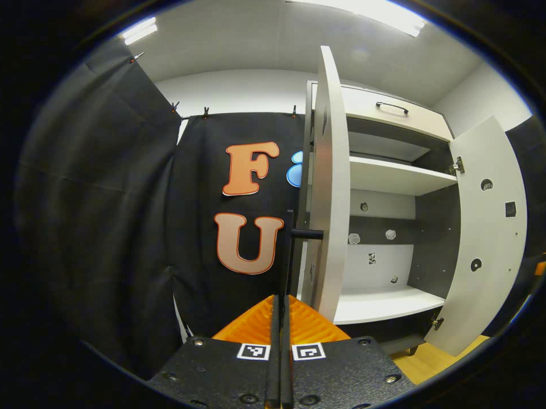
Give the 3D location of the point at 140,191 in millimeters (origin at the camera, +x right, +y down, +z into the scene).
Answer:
(-527, -63, 584)

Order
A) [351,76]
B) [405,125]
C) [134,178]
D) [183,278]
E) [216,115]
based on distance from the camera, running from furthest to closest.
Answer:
[351,76] > [216,115] > [183,278] > [134,178] > [405,125]

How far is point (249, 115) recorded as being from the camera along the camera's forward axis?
0.93 meters

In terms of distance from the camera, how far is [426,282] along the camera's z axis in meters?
0.44

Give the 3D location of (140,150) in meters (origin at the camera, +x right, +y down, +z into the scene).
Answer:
(-0.541, -0.251, 0.563)

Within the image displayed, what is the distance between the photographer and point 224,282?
2.637 ft

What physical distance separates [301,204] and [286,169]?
19.22 inches

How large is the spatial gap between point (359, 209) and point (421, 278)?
0.43 metres

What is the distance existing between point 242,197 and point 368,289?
71.7cm

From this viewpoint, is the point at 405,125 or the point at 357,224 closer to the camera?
the point at 405,125

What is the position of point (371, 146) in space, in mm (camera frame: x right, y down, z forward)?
(366, -250, 583)

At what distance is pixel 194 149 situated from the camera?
2.907 feet

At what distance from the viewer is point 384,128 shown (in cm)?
43.9

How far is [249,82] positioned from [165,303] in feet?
7.37

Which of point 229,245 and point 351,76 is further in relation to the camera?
point 351,76

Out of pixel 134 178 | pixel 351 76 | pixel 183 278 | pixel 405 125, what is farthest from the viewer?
pixel 351 76

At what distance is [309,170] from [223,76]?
83.99 inches

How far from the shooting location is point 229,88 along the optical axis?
1551 mm

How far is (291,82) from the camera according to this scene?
1.53m

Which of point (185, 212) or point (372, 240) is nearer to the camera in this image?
point (372, 240)

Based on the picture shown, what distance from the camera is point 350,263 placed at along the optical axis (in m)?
0.63

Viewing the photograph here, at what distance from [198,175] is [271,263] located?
1.995 ft

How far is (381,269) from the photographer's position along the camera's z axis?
0.61m
